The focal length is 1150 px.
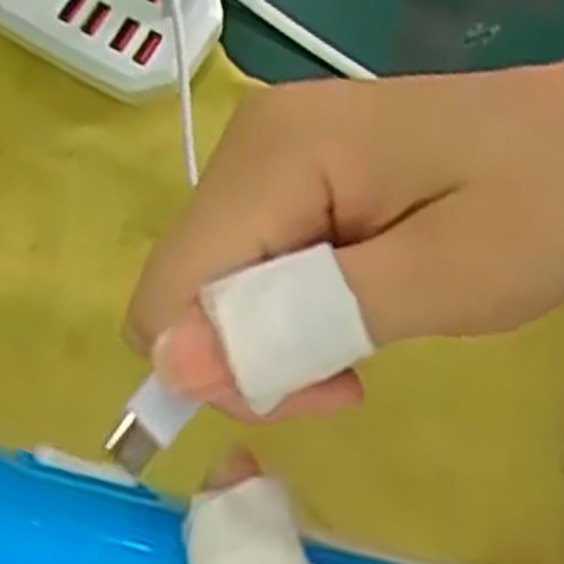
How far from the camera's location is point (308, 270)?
19.7 cm

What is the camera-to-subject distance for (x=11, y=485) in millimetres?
220

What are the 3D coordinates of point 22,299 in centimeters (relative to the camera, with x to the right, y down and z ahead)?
(-8.0, 0.5, 37.2)

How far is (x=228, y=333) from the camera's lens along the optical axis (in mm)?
195

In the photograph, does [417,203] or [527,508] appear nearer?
[417,203]

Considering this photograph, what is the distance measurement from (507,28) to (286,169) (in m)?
0.23

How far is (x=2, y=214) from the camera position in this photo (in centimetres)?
38.6

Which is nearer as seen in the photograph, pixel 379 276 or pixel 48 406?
pixel 379 276

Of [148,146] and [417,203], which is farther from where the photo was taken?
[148,146]

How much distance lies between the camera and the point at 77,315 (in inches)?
14.54

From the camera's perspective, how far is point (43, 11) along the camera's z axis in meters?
0.37

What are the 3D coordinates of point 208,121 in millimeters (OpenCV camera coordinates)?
(-25, -55, 394)

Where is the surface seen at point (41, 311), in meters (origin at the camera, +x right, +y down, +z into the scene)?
(-0.074, 0.009, 0.370)

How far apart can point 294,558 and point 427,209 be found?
0.07 m

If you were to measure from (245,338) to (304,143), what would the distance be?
0.117ft

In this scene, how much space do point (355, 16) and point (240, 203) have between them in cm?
21.8

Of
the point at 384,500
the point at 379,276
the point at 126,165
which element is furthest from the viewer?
the point at 126,165

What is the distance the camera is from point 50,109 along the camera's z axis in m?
0.40

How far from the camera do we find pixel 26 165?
39.1 cm

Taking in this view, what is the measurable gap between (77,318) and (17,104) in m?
0.08

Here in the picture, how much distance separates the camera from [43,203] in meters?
0.39

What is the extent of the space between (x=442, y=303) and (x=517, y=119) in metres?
0.04

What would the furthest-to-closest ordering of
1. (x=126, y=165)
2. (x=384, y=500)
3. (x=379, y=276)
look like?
(x=126, y=165)
(x=384, y=500)
(x=379, y=276)
